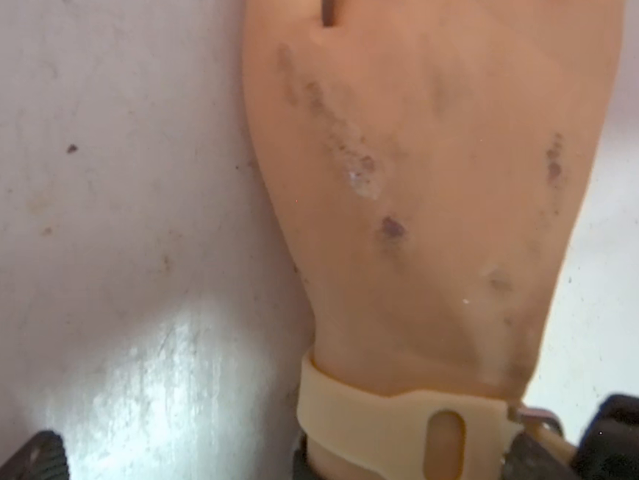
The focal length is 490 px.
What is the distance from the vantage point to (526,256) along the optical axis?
4.92 inches

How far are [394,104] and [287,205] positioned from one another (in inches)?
1.24

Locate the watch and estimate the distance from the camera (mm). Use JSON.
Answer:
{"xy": [401, 429], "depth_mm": 120}

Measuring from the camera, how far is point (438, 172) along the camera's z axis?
0.113 meters

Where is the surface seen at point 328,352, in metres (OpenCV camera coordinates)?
(0.001, 0.025, 0.125)

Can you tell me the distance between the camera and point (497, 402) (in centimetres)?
12.3

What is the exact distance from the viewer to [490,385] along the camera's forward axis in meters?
0.125

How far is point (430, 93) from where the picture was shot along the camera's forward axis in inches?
4.34

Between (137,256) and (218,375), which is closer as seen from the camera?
(137,256)

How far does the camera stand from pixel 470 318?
0.395 feet

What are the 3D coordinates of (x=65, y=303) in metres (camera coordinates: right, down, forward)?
(-0.052, 0.012, 0.098)

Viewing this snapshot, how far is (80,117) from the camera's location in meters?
0.091

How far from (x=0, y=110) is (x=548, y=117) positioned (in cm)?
11.9

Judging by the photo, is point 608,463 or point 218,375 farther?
point 218,375

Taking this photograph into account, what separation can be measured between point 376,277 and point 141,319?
0.053 m

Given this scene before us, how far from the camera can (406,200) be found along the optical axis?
0.365ft

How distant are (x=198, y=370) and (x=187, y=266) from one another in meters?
0.025
